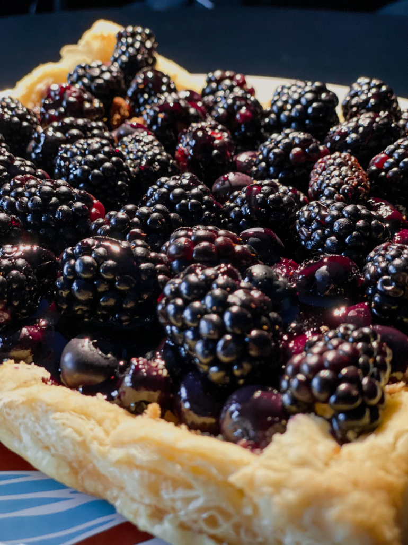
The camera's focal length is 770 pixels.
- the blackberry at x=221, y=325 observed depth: 128 mm
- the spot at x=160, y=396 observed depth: 138 mm
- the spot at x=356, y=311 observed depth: 145 mm
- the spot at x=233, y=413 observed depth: 128 mm
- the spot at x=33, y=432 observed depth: 143 mm
